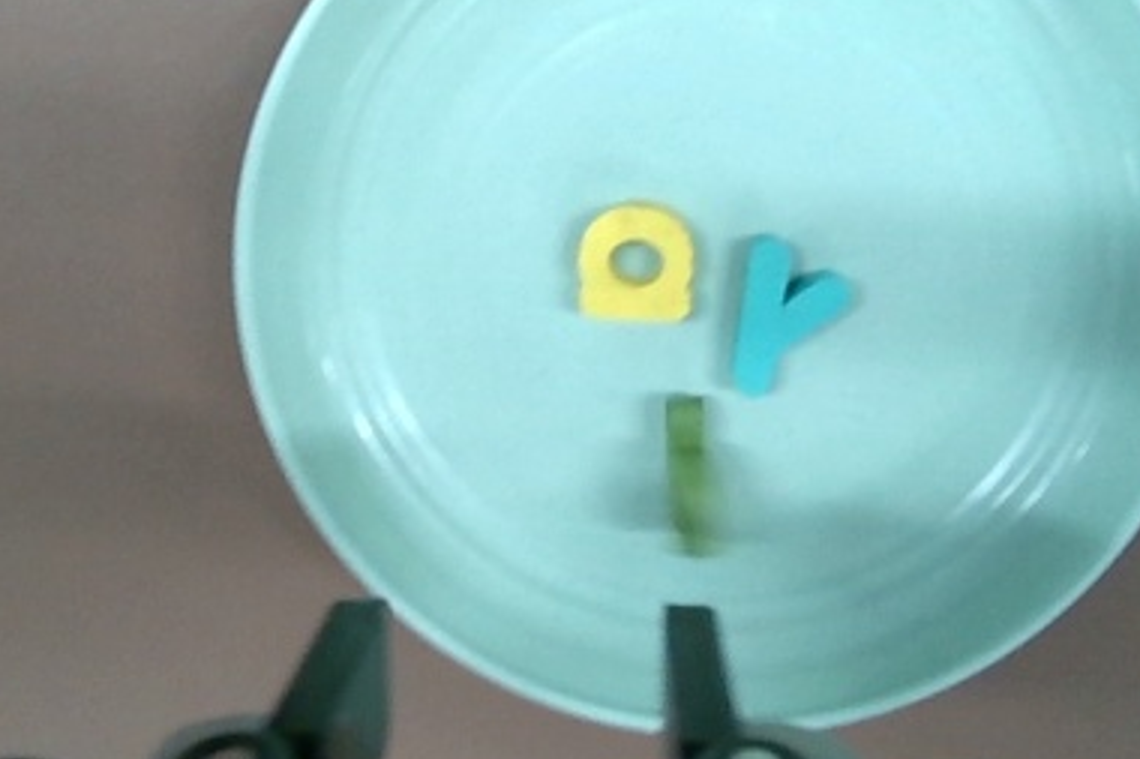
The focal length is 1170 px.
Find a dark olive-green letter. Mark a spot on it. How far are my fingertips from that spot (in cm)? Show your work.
Where the fingertips would meet: pixel (528, 673), depth ≈ 16.4 cm
Dark olive-green letter: pixel (691, 472), depth ≈ 26.2 cm
Ahead = object depth - fingertip depth = 26.2 - 16.4 = 9.8 cm
Right of the fingertips ≈ 3.0 cm
Down from the fingertips ≈ -1.0 cm
Total distance = √(ahead² + right² + down²) = √(9.8² + 3.0² + (-1.0)²) = 10.3 cm
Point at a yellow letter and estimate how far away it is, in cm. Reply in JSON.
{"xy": [634, 265], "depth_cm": 25.5}
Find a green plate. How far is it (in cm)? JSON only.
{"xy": [958, 7], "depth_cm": 23.5}
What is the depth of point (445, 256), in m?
0.26
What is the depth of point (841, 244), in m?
0.25
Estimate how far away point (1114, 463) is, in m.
0.24
